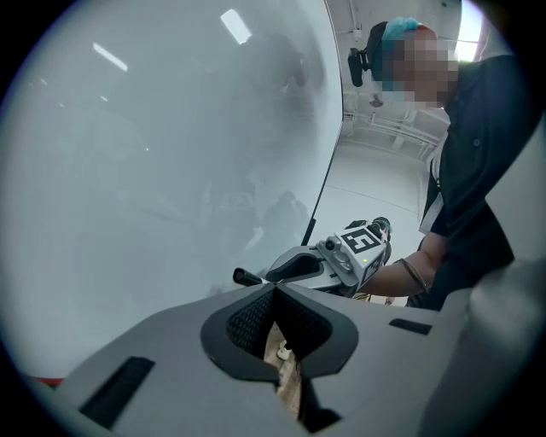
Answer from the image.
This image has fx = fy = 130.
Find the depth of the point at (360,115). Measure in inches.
55.8
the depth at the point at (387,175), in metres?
1.688
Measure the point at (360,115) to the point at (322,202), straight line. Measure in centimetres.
152.3
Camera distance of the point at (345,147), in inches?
81.4
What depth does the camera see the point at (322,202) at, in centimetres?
198.8
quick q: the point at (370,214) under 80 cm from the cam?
No.
